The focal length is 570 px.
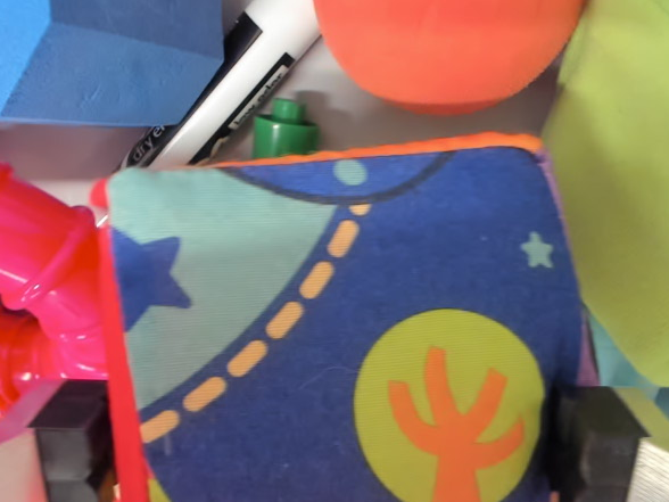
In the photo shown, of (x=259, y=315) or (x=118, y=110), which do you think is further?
(x=118, y=110)

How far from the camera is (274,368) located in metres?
0.093

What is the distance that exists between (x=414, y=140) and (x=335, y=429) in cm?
9.8

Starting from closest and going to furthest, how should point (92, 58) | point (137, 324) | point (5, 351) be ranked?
point (137, 324) → point (92, 58) → point (5, 351)

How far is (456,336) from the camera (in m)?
0.097

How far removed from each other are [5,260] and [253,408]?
0.067 metres

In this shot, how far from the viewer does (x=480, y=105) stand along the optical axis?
5.10 inches

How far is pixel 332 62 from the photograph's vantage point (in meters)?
0.159

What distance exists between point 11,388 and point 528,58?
15.2 cm

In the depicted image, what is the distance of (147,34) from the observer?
0.387 ft

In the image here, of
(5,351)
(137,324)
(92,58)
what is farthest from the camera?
(5,351)

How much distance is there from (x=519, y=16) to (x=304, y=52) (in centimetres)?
5.8

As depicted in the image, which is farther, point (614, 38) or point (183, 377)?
point (614, 38)

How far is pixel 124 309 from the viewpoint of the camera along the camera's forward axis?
8.9cm

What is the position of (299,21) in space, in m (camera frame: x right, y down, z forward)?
(-0.008, -0.056, 0.140)

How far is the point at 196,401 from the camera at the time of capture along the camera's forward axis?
0.295 ft

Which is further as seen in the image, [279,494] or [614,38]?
[614,38]

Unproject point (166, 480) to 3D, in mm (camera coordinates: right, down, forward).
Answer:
(-26, 36, 90)

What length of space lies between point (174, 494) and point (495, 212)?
70mm

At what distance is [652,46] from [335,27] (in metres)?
0.062

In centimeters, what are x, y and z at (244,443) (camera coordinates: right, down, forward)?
(-1.4, 3.0, 9.1)

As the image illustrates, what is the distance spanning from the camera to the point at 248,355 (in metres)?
0.092

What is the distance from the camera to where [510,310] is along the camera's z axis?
3.87 inches
